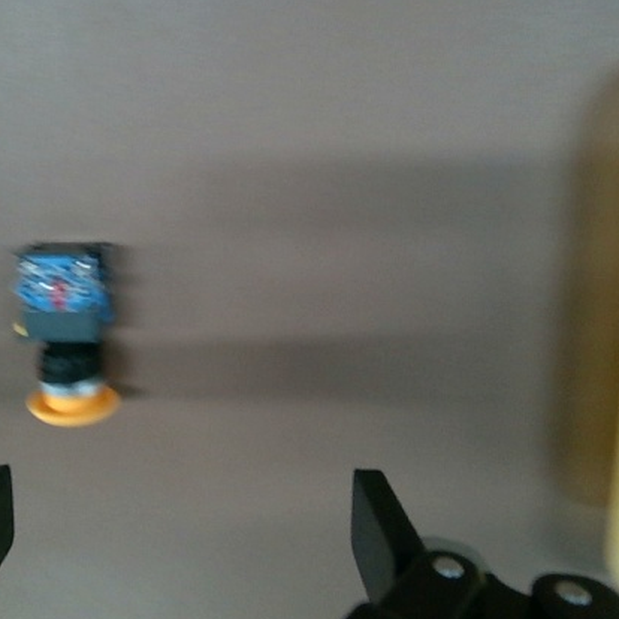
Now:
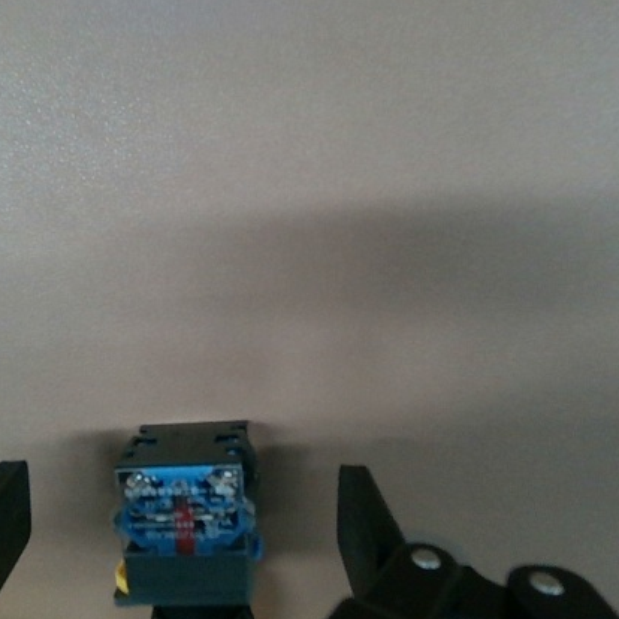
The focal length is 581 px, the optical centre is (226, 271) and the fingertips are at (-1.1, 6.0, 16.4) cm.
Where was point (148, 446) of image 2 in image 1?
[40, 250]
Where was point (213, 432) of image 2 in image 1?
[81, 246]
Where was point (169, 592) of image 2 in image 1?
[50, 333]
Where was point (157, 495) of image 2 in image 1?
[41, 275]
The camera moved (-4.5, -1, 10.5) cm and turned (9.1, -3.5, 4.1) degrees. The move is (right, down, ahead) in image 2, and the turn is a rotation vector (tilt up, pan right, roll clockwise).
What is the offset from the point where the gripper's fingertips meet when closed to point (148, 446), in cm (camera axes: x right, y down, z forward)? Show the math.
Same point in image 1: (40, 250)
Lens distortion: small
Corrected for the turn = (40, 250) rotated by (-9.1, 3.5, -4.1) degrees = (79, 354)
Parallax in y = 354 − 446 = -92 px
Pixels from centre = 354 − 271 = 83 px
Depth = (focal length × move down − pixels from centre × move ahead) / parallax = (581 × (-1) − 83 × 10.5) / (-92) = (-581 − 871.5) / (-92) = -1452.5 / (-92) = 15.8 cm
Right of the camera = (x − centre x) × depth / focal length = (148 − 226) × 15.8 / 581 = -2.1 cm
Down from the camera = (y − centre y) × depth / focal length = (446 − 271) × 15.8 / 581 = 4.8 cm
Offset = (right, down, depth) − fingertips = (-2.1, 4.8, 15.8) − (-1.1, 6.0, 16.4) = (-1.0, -1.2, -0.6) cm
Between the fingers? maybe
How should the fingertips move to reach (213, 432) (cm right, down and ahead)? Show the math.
Same point in image 1: (81, 246)
Lens distortion: small
Corrected for the turn = (81, 246) rotated by (-9.1, 3.5, -4.1) degrees = (119, 347)
Parallax in x = 119 − 213 = -94 px
Pixels from centre = 119 − 226 = -107 px
Depth = (focal length × move right − pixels from centre × move ahead) / parallax = (581 × (-4.5) − (-107) × 10.5) / (-94) = (-2614.5 − (-1123.5)) / (-94) = -1491 / (-94) = 15.9 cm
Right of the camera = (x − centre x) × depth / focal length = (213 − 226) × 15.9 / 581 = -0.4 cm
Down from the camera = (y − centre y) × depth / focal length = (432 − 271) × 15.9 / 581 = 4.4 cm
Offset = (right, down, depth) − fingertips = (-0.4, 4.4, 15.9) − (-1.1, 6.0, 16.4) = (0.7, -1.6, -0.5) cm
Between the fingers? maybe
